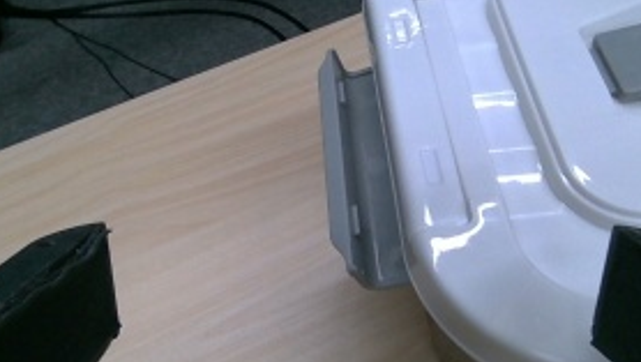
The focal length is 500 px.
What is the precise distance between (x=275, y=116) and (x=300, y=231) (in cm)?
8.7

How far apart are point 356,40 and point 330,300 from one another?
0.191 meters

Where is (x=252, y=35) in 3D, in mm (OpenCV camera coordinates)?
(-181, -381, 1348)

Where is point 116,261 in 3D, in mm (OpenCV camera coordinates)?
(-113, 45, 272)

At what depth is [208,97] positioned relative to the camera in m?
0.338

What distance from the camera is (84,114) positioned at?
1.239 metres

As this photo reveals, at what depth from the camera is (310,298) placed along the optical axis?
25.0 centimetres

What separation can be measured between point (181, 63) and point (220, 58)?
103 millimetres

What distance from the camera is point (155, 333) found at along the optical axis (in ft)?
0.809

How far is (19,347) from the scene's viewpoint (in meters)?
0.061

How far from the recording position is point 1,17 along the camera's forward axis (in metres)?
1.468

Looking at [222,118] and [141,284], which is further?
[222,118]

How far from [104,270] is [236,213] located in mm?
204

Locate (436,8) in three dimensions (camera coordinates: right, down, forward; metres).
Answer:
(0.043, -0.064, 0.191)

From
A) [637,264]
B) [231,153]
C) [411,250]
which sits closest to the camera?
[637,264]

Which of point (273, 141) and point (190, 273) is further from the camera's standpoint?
point (273, 141)

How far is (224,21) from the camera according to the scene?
1388 mm

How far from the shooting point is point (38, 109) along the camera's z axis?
1.258 meters

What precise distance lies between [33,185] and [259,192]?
0.476 ft

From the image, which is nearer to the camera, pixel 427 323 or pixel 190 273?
pixel 427 323

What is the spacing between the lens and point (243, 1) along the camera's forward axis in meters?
1.430

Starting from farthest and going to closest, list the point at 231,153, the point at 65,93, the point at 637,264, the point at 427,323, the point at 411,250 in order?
the point at 65,93, the point at 231,153, the point at 427,323, the point at 411,250, the point at 637,264

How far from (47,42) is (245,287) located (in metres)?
1.424
